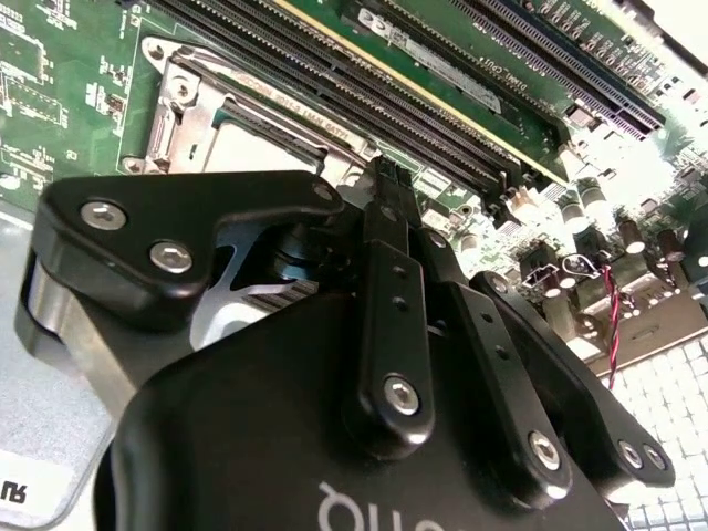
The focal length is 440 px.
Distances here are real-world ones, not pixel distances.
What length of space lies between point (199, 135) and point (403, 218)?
0.276 ft

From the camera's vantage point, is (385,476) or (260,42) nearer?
(385,476)

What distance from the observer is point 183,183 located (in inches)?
3.68

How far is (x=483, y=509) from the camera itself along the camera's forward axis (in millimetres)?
67

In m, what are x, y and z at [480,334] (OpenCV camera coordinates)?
(0.027, 0.015, 0.094)

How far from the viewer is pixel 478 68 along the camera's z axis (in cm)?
13.7

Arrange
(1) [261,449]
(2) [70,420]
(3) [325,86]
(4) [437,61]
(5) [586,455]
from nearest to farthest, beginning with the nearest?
(1) [261,449]
(5) [586,455]
(4) [437,61]
(3) [325,86]
(2) [70,420]

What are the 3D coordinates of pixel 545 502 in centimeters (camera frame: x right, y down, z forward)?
(3.1, 3.8, 6.9)

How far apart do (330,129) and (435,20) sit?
5.1 cm

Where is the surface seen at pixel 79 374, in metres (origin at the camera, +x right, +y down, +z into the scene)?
(-0.053, 0.021, 0.084)

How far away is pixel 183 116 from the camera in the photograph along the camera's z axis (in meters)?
0.16

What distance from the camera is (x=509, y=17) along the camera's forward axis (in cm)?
11.7

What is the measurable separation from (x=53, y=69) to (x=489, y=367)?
0.18m

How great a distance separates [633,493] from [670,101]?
118 millimetres

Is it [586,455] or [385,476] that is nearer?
[385,476]

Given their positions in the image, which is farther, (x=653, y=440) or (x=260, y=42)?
(x=260, y=42)

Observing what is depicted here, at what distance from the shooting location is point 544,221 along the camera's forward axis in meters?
0.18

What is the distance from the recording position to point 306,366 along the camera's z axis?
0.246 feet

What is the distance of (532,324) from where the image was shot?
0.12 metres

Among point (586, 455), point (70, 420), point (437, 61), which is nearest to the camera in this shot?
point (586, 455)

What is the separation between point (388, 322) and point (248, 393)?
29mm

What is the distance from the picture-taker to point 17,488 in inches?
6.37

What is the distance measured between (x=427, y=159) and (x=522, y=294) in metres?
0.09
